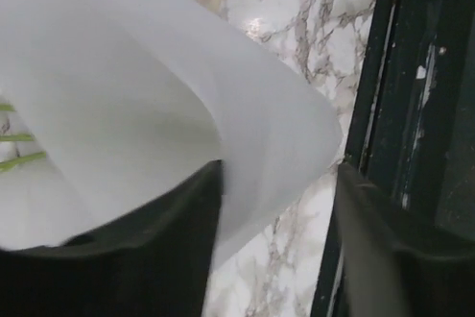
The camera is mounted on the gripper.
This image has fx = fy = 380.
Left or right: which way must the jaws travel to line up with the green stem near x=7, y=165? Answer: It's left for the green stem near x=7, y=165.
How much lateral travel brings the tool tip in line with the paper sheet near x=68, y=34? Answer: I'd say 154mm left.
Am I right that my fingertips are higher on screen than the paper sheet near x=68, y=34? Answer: No.
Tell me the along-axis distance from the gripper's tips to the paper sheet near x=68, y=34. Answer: 138mm in the pointing direction.
